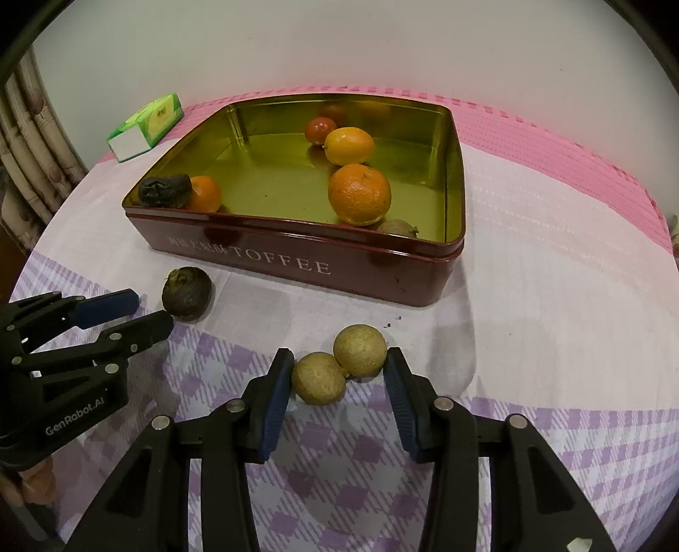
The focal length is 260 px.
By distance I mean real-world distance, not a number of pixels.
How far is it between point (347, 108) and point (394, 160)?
0.233 ft

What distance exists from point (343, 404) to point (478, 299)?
94mm

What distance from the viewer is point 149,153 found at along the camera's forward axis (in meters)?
0.297

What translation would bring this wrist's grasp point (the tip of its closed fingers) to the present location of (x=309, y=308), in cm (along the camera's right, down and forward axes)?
(-1.7, -2.6, 1.5)

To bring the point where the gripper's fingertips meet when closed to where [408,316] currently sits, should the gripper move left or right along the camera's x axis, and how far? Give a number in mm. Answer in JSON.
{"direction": "right", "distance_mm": 37}

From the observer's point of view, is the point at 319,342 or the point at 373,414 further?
the point at 319,342

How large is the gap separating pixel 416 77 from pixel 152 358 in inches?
17.84

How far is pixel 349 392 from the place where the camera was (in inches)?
4.69

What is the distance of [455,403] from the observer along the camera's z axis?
0.075m

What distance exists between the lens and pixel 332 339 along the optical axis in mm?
134

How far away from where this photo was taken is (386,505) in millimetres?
89

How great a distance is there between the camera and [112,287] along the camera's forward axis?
0.541 feet

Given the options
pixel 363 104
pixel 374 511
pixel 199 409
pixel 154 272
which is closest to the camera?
pixel 374 511

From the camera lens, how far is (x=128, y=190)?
0.246 meters

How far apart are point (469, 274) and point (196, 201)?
0.191 meters

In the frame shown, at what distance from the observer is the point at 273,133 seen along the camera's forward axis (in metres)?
0.248

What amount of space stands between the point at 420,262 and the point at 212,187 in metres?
0.159

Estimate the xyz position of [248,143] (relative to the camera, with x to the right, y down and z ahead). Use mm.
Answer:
(-101, -162, 249)

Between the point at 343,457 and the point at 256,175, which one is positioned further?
the point at 256,175

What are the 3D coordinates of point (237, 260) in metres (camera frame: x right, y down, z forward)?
(-0.061, -0.017, 0.151)

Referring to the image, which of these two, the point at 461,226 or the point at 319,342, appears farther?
the point at 319,342

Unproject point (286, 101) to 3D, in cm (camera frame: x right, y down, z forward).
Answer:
(-5.2, -18.8, 21.2)

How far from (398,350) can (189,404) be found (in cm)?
11.6

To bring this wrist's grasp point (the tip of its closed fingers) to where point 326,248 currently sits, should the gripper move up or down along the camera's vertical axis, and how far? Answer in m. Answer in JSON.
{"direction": "up", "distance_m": 0.054}

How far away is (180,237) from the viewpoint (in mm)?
147

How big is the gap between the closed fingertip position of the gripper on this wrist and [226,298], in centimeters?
7.9

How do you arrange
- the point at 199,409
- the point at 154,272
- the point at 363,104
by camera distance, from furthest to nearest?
the point at 363,104 → the point at 154,272 → the point at 199,409
